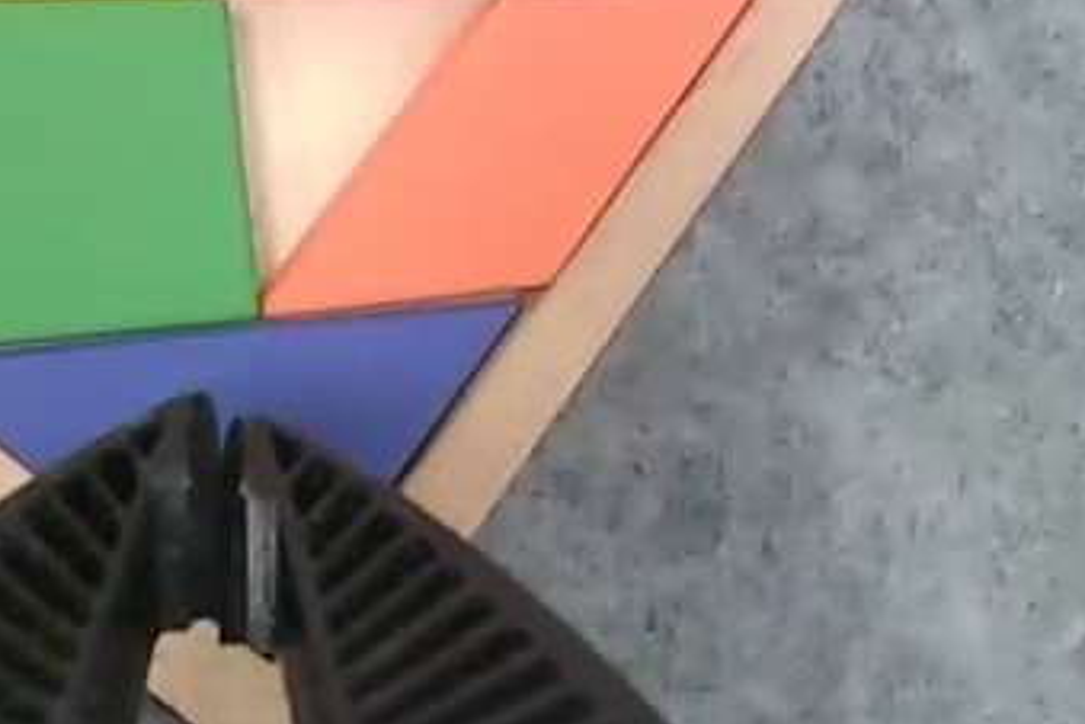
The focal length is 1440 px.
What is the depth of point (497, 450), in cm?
16.4
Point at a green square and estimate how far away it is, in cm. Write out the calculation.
Position in the image: (68, 145)
Endpoints: (57, 2), (86, 333)
Apparent size = √((86 - 57)² + (333 - 2)²) = 332 px
Physical size ≈ 3.5 cm
Distance = focal length × physical size / apparent size = 1440 × 3.5 / 332 = 15.2 cm
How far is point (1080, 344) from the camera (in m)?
0.203
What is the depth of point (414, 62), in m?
0.171
